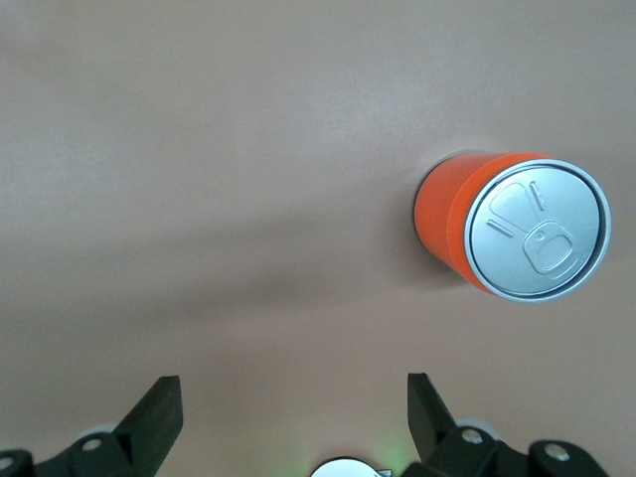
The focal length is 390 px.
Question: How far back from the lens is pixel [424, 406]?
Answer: ~12.6 centimetres

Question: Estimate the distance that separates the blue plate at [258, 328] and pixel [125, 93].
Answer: Blue plate not visible

